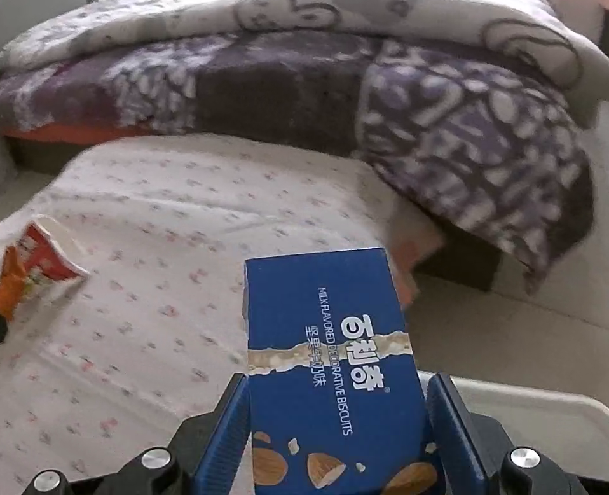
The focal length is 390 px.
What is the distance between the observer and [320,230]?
0.360 m

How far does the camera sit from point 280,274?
5.52 inches

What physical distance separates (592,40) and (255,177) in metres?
2.316

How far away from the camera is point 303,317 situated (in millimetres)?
129

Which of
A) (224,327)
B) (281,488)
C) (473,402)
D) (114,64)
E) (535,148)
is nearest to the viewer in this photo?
(281,488)

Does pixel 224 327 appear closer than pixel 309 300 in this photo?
No

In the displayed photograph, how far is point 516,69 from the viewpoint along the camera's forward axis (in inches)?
16.65

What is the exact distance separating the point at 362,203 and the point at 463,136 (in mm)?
140

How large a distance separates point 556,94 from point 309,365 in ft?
1.634

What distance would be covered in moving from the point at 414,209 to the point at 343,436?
430 millimetres

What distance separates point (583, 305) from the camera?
1.841 ft

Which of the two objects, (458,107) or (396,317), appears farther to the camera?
(458,107)

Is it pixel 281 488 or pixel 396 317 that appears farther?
pixel 396 317

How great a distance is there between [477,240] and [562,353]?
0.233m

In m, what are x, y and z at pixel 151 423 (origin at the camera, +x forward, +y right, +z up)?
(0.247, -0.113, -0.123)

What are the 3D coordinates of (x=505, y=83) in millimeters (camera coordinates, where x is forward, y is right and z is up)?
(396, 232, 202)

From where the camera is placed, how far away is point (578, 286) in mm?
592

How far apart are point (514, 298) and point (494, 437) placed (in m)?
0.602

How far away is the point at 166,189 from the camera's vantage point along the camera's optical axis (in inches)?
17.29

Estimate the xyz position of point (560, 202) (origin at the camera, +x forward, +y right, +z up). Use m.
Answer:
(0.394, 0.301, 0.061)

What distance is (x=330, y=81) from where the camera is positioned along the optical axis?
1.504ft

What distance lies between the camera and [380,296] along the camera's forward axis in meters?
0.133

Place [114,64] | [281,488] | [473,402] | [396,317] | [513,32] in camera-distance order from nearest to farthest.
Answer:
1. [281,488]
2. [396,317]
3. [473,402]
4. [513,32]
5. [114,64]
